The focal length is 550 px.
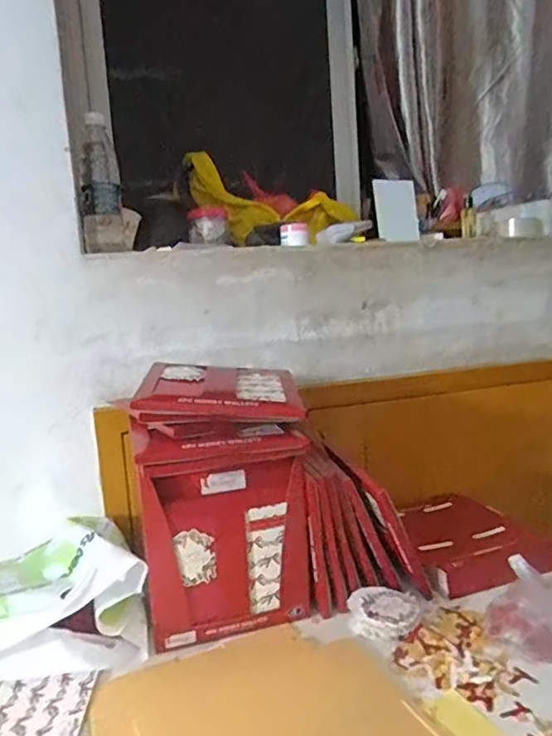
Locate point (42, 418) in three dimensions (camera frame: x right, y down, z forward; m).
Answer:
(-0.372, 0.080, 0.873)

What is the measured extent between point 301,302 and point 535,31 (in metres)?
1.383

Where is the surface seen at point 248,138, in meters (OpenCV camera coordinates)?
(-0.091, -0.751, 1.795)

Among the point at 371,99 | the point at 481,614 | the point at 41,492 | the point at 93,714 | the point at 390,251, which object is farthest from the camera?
the point at 371,99

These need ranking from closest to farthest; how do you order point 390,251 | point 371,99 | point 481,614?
point 481,614, point 390,251, point 371,99

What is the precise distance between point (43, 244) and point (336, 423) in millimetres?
606

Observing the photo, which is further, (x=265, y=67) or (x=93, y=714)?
(x=265, y=67)

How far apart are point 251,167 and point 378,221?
0.754 metres

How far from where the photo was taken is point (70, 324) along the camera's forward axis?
0.851 meters

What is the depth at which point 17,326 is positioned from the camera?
83.0cm

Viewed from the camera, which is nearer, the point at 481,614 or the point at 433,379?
the point at 481,614

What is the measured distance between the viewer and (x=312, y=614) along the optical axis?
0.735m

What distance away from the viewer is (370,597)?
27.97 inches

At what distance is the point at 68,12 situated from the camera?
138.7cm

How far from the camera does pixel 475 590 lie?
2.470 ft

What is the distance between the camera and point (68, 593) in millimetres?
666

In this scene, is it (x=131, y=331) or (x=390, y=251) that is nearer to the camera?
(x=131, y=331)

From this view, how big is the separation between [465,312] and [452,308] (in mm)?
30

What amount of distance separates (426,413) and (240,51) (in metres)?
1.270

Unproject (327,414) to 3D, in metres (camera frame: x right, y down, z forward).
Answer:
(0.101, 0.089, 1.065)

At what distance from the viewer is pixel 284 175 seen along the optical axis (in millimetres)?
1748

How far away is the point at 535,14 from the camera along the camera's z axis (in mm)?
1663

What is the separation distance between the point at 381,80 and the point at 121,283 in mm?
1123
